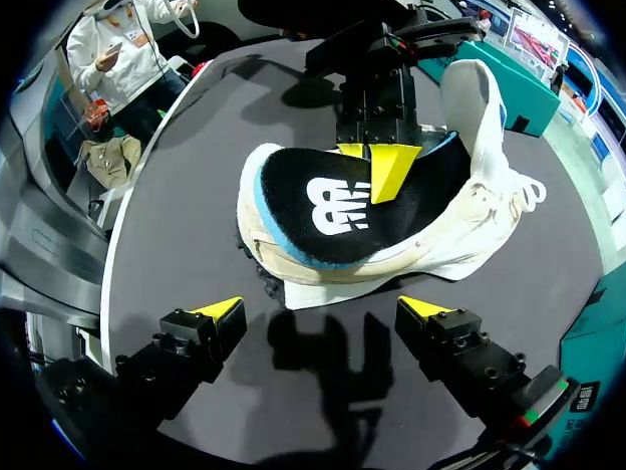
**Question:** Where along the depth axis is the worktop at (187,195), counting from the camera?
**Answer:** 0.24 m

**Question:** What's farther from the viewpoint: the surface at (185,290) or the surface at (293,97)?
**Answer:** The surface at (293,97)

**Question:** Which has the larger distance to the camera, the surface at (235,281) or the surface at (355,325)?
**Answer:** The surface at (235,281)

**Question:** Length of the straight line joining the surface at (147,260) and the worktop at (187,195)?
**Answer:** 0.10 m

**Question:** Give an estimate of the distance between the surface at (185,290) and the surface at (293,97).
**Answer:** 0.33 m

**Question:** Tell me the distance between the camera and the surface at (147,260).
**Answer:** 0.21 m

